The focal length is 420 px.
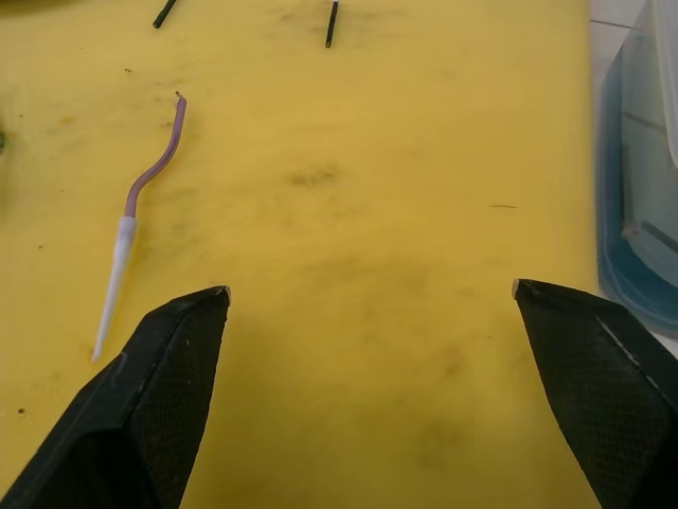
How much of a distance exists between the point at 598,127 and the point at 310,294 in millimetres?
163

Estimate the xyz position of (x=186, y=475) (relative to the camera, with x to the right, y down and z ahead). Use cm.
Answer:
(-2.7, 4.0, 7.4)

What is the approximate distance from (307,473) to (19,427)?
7.3 centimetres

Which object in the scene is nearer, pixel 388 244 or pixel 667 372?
pixel 667 372

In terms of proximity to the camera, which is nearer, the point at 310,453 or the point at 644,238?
the point at 310,453

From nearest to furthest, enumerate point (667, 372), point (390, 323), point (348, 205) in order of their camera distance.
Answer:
point (667, 372) → point (390, 323) → point (348, 205)

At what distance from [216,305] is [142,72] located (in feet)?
0.49

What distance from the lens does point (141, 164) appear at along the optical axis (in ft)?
0.51

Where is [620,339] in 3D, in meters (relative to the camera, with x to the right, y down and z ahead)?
(0.047, 0.014, 0.067)

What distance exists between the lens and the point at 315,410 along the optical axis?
4.13 inches

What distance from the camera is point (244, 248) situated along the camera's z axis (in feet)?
0.44

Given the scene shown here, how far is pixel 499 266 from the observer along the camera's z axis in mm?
134

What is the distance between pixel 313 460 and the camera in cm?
9.7

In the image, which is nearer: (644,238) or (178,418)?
(178,418)

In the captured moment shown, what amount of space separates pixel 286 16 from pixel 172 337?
21.2cm

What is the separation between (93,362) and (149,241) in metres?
0.04

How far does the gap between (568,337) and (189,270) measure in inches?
4.10

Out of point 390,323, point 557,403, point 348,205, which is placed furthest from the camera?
point 348,205

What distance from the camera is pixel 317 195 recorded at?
150mm

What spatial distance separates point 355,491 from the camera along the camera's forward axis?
94 mm

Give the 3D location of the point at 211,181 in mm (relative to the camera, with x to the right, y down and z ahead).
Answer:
(-46, -26, 151)

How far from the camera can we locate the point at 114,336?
115mm

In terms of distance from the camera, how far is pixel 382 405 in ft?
0.35
